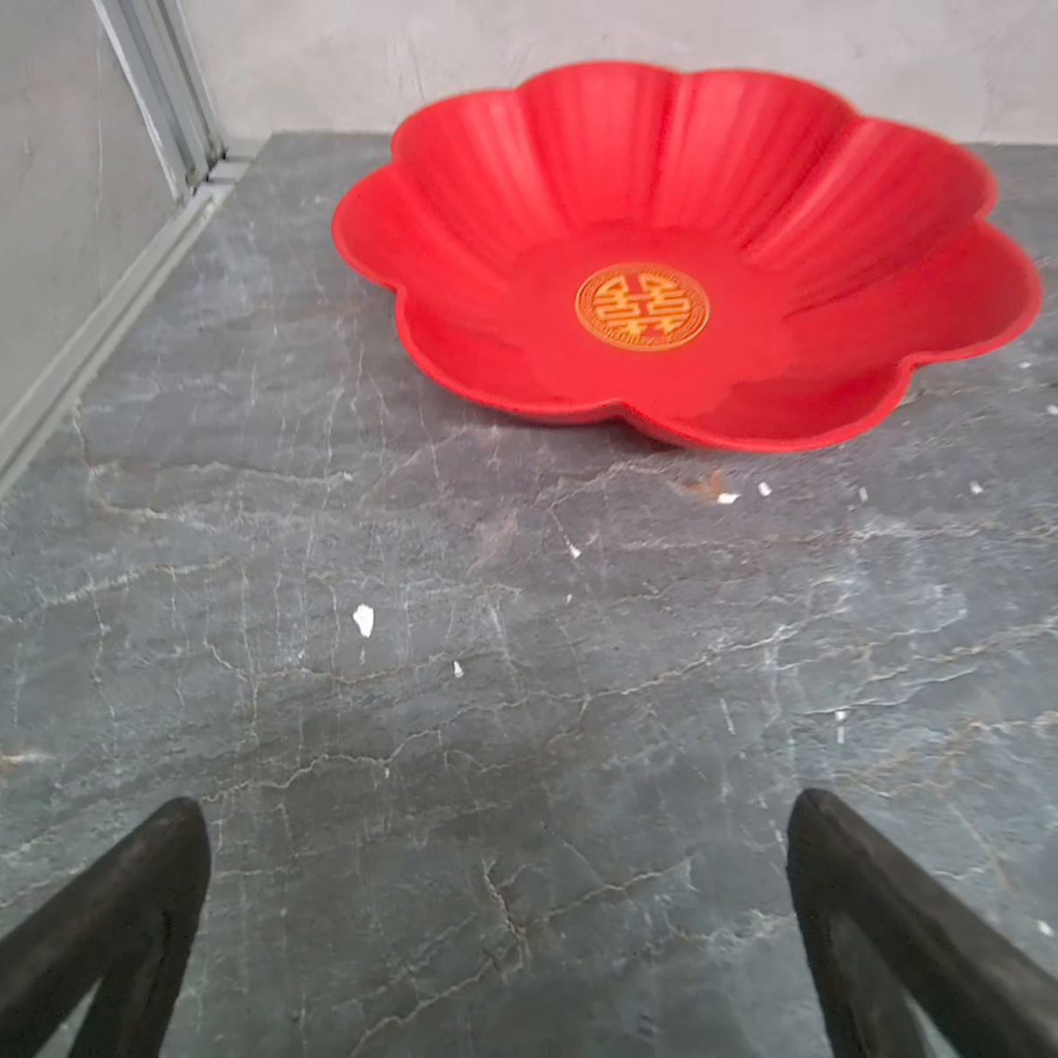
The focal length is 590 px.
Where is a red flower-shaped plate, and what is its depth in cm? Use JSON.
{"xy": [659, 166], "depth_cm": 30.7}
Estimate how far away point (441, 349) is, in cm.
20.7
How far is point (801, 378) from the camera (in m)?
0.230
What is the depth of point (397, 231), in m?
0.251
